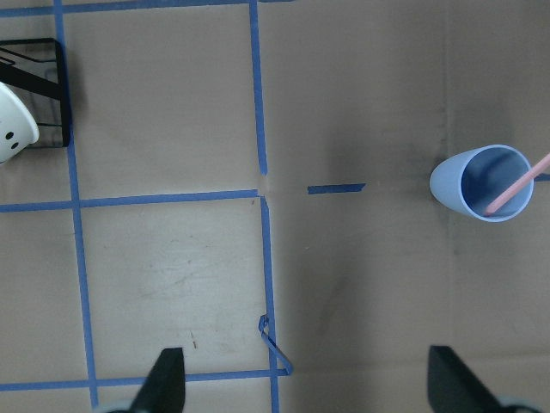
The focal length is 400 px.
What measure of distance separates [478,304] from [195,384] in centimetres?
38.8

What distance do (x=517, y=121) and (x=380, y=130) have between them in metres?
0.18

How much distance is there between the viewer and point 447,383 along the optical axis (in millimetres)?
129

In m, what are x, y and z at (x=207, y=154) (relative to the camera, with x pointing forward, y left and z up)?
(0.503, 0.090, 0.065)

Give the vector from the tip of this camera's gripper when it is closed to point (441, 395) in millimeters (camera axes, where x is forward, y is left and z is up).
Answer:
(-27, -43, -5)

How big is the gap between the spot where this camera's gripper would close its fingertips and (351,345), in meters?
0.40

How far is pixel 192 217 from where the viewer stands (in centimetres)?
50.9

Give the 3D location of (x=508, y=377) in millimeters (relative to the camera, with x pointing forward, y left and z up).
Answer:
(532, -308, -230)

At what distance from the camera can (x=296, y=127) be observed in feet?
1.64

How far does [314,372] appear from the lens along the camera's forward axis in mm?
528

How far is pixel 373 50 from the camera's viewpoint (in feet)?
1.62

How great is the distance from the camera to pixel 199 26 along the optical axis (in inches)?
19.26

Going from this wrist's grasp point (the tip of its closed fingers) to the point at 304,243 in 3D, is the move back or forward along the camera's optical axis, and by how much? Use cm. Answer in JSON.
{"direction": "forward", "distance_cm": 35.3}

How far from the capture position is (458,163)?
16.61 inches

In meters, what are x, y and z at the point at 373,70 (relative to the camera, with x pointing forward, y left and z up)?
(0.496, -0.118, 0.169)

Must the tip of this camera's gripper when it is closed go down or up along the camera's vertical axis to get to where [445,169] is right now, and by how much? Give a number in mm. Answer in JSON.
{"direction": "up", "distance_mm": 99}

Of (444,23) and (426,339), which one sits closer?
(444,23)

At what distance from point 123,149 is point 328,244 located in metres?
0.29

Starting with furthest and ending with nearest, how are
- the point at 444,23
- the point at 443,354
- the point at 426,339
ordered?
the point at 426,339 → the point at 444,23 → the point at 443,354

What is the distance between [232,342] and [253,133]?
10.72 inches

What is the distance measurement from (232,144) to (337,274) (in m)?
0.22

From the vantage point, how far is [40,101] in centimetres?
49.0

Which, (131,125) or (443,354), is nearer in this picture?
(443,354)

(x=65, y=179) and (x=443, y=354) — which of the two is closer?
(x=443, y=354)

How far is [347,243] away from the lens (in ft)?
1.69

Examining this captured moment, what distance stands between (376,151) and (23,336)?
1.700ft

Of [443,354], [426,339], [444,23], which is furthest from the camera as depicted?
[426,339]
